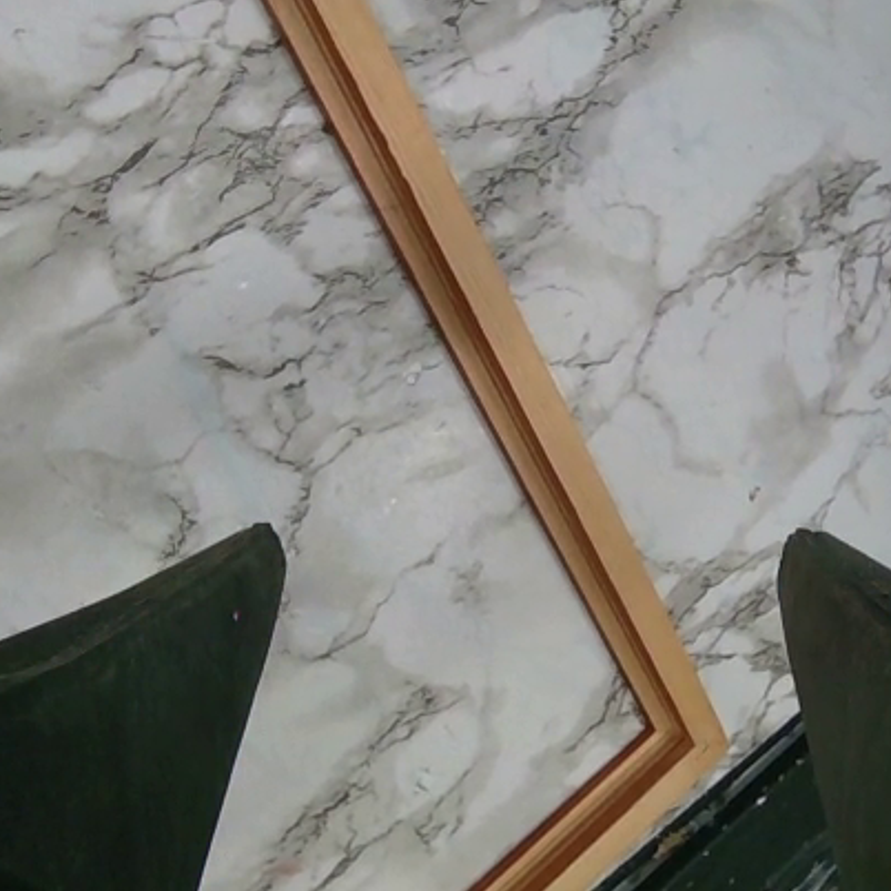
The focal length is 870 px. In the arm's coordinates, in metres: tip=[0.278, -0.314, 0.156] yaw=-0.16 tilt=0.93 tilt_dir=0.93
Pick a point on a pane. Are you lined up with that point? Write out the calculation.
Pane: pixel (149, 340)
Where the gripper would land if it went straight down: (314, 476)
Error right in the image ≈ -0.045 m
Error up in the image ≈ 0.040 m
Image right, in the arm's axes = (cos(yaw), sin(yaw)) = (cos(-0.16), sin(-0.16)) = (0.987, -0.159)
Image up, in the arm's axes = (-sin(yaw), cos(yaw)) = (0.159, 0.987)
Move = error right * image right + error up * image up = -0.045 * (0.987, -0.159) + 0.040 * (0.159, 0.987) = (-0.038, 0.047) m
Target = tip + move = (0.278, -0.314) + (-0.038, 0.047) = (0.240, -0.267) m
Distance to move = sqrt((-0.038)^2 + 0.047^2) = 0.060 m
Lined up (within 0.02 m)? 0.060 >= 0.02, so no
